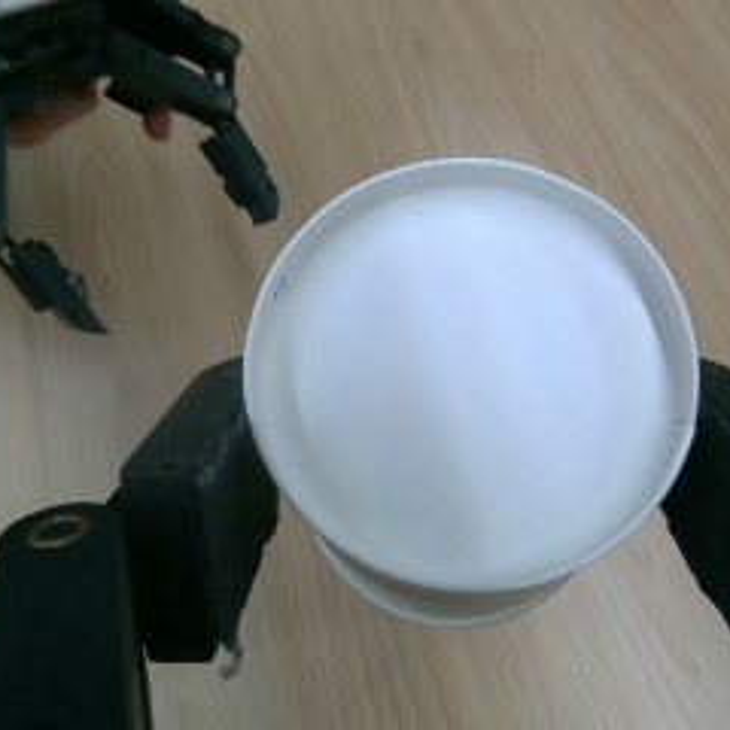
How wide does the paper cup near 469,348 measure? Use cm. It's about 5.6 centimeters across.
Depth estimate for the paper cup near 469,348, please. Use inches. I'd estimate 3.3 inches.
